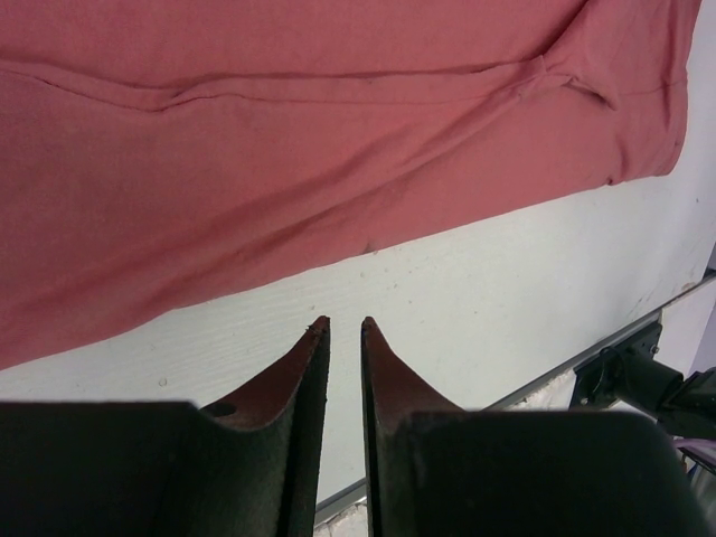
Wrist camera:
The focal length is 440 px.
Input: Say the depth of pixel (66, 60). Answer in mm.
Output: 150 mm.
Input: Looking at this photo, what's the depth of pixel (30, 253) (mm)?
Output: 159 mm.
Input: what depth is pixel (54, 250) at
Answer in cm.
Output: 16.3 cm.
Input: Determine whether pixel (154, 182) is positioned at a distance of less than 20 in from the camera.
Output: Yes.
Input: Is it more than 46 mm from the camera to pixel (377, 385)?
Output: Yes.
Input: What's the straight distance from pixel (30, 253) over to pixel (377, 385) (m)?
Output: 0.147 m.
